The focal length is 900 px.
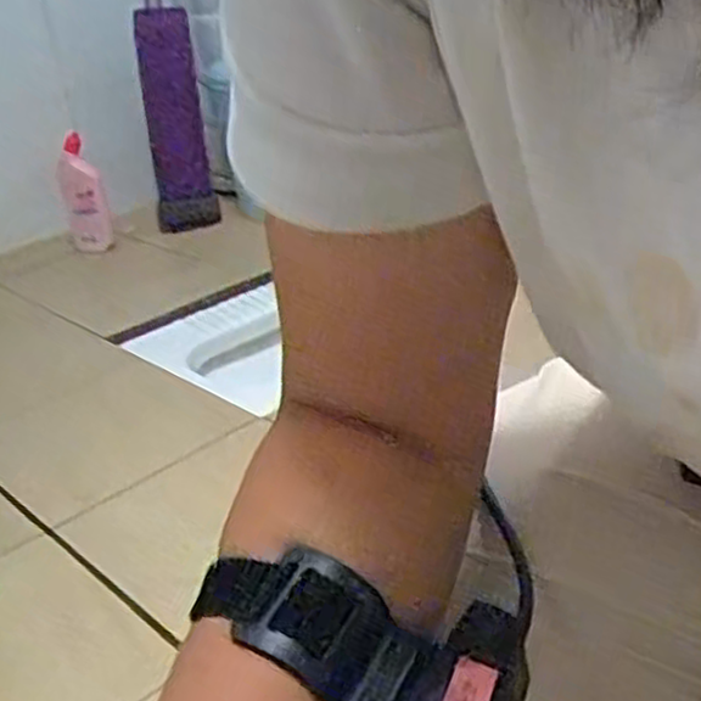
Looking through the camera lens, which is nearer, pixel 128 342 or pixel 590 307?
pixel 590 307

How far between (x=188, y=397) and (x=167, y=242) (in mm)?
315

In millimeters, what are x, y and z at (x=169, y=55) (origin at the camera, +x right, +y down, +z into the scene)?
(-313, -512, 1564)

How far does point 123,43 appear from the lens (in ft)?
6.29

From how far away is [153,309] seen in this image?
5.165 feet

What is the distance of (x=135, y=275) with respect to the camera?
5.175 ft

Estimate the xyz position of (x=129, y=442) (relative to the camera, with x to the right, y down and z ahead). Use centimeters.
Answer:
(-32.3, 13.4, 133.8)

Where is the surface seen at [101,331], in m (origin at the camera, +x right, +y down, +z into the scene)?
(-0.393, -0.030, 1.439)

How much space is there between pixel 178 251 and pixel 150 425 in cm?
39.5

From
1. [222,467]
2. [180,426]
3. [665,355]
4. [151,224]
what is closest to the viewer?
[665,355]

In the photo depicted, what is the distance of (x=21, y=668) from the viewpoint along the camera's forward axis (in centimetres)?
78.7

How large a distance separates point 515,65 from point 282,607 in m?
0.17

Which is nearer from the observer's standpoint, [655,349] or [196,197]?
[655,349]

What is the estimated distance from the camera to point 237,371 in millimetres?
1295

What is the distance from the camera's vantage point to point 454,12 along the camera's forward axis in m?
0.22

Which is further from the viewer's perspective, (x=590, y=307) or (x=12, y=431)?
(x=12, y=431)

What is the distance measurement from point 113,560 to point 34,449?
30.0 centimetres

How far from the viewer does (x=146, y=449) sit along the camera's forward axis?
136.8 cm

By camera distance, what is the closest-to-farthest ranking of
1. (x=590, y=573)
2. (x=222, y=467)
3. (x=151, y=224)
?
1. (x=590, y=573)
2. (x=222, y=467)
3. (x=151, y=224)

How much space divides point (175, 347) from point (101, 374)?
0.16 meters

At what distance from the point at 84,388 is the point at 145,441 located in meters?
0.12

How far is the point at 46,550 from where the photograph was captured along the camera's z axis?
0.90 m

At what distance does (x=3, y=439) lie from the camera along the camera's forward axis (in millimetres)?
1118
